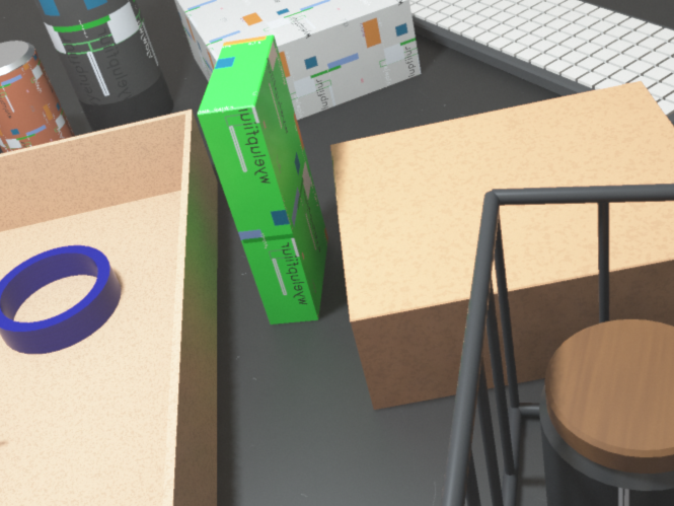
How far apart are the keyboard located at column 568, row 40 and the box located at column 267, row 176 in real space, point to point? Answer in a sentence.
My estimate is 404 mm.
What's the distance to the keyboard located at column 568, row 40 from the camera position? Tell me briefly.
Around 802 mm.
How much more distant than the surface at column 670, row 196 is the box located at column 267, row 176? Answer in a sentence.
That's about 144 mm.
How much more depth does the surface at column 57, row 39 have than the surface at column 399, row 143? Tell me briefly.
Close to 191 mm.
The surface at column 15, row 139 or the surface at column 39, row 405, farther from camera? Answer in a sentence.
The surface at column 15, row 139 sits farther back.
How far is the surface at column 39, row 296 from where the picture was taken? Tell me briefly.
Somewhere near 688 mm.
the depth at the surface at column 431, row 111? Answer in a sentence.
It's roughly 788 mm from the lens.
